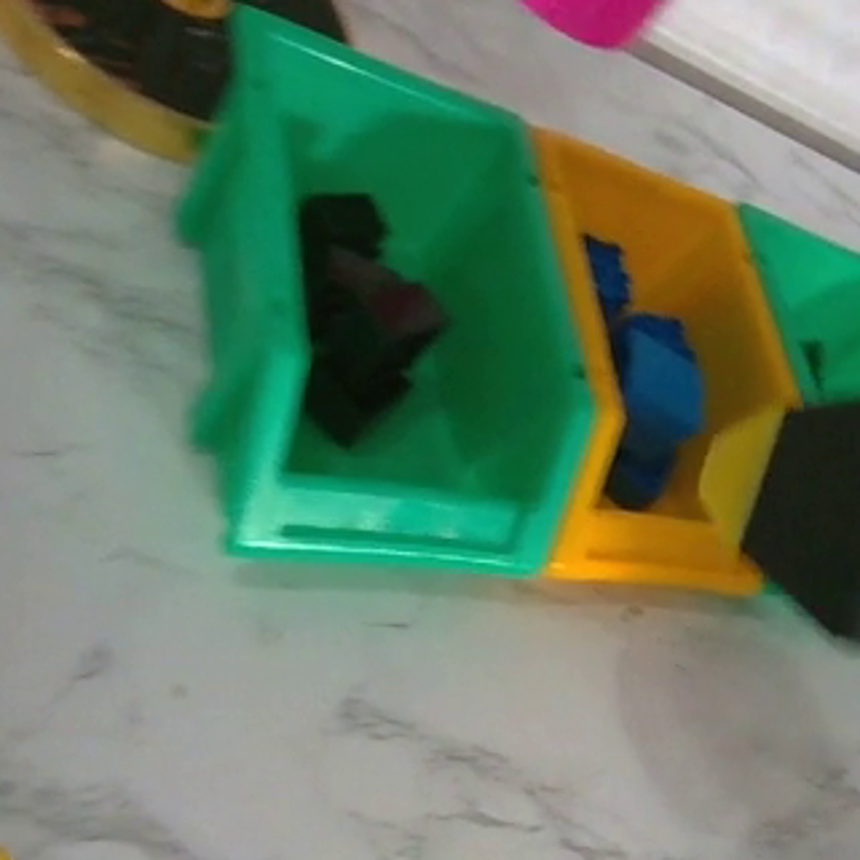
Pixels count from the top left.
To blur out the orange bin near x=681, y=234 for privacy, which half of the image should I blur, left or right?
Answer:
Right
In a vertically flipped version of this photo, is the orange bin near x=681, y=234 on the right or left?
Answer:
Right
